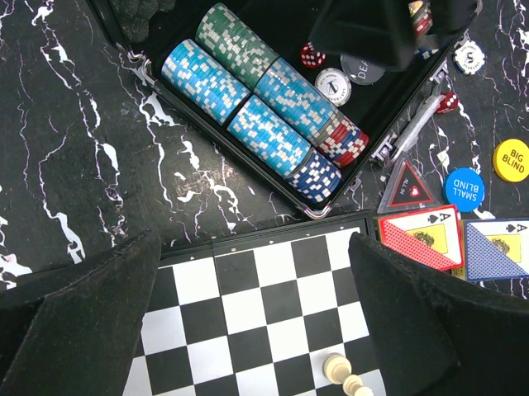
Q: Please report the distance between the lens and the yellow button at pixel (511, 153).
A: 37.1cm
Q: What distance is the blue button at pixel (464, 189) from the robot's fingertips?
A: 31.3cm
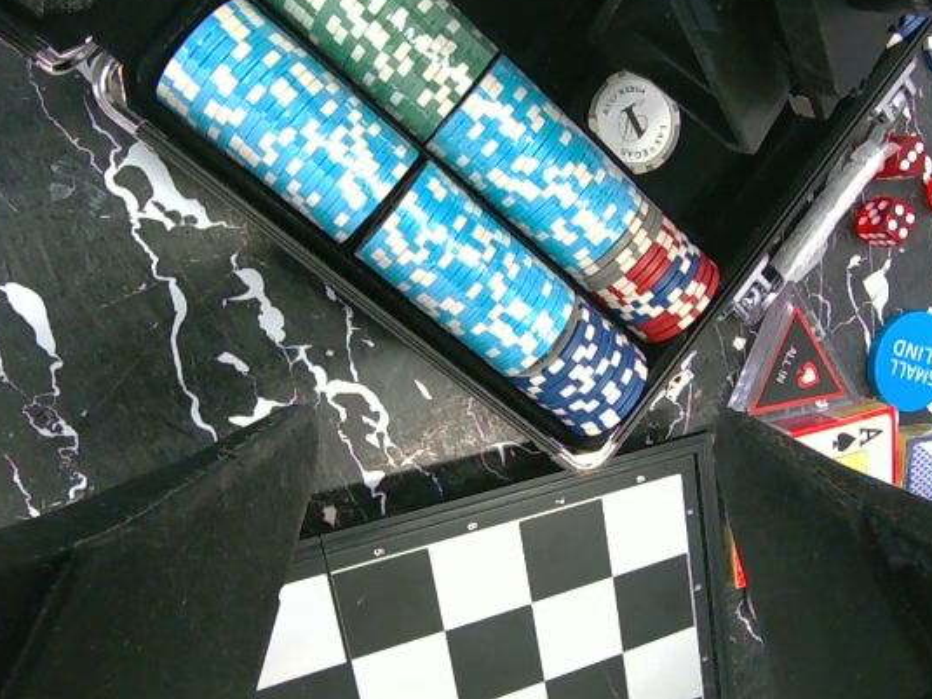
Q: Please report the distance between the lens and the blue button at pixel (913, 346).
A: 33.1cm
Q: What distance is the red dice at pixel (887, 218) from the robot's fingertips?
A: 23.6cm
